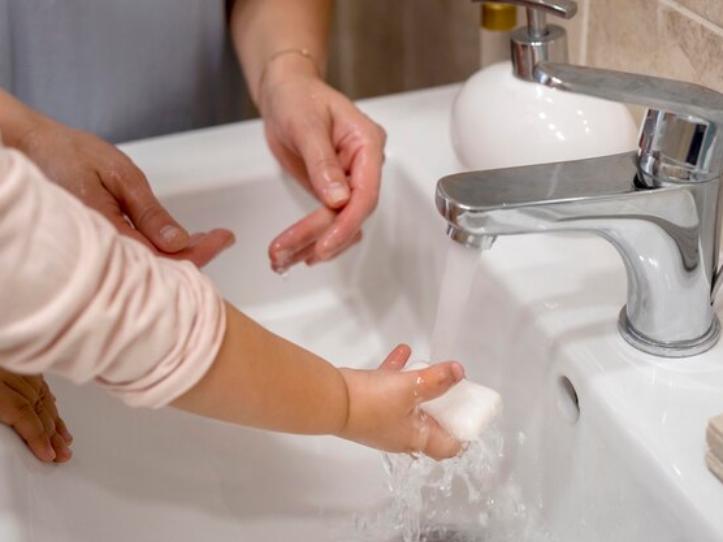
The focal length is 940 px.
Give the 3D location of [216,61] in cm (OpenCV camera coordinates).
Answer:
(-14, -20, 88)

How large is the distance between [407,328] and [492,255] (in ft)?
0.47

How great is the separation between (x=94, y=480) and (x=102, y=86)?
373 millimetres

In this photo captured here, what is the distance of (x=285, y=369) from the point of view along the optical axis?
46 cm

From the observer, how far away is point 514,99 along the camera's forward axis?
624mm

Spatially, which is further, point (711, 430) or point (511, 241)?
point (511, 241)

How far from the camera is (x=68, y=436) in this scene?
22.5 inches

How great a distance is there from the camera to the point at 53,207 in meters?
0.36

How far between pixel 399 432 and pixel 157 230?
233 millimetres

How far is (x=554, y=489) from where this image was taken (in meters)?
0.56

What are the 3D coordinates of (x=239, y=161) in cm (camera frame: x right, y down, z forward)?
(-10, -9, 75)

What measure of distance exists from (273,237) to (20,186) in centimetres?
42

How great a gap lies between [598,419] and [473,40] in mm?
538

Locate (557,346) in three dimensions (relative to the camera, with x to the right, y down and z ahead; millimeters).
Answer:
(115, 44, 550)

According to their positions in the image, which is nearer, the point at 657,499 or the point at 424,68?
the point at 657,499

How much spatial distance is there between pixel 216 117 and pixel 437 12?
0.27 meters

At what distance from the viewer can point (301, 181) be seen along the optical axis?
0.74 metres

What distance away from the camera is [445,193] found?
470mm

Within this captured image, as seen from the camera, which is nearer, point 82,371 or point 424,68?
point 82,371

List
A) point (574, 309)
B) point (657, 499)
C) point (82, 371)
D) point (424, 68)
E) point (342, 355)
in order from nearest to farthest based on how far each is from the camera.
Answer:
point (82, 371) < point (657, 499) < point (574, 309) < point (342, 355) < point (424, 68)

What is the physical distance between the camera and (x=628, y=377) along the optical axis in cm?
52

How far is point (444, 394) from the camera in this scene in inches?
20.5

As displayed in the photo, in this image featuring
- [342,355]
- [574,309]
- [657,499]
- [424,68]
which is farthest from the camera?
[424,68]
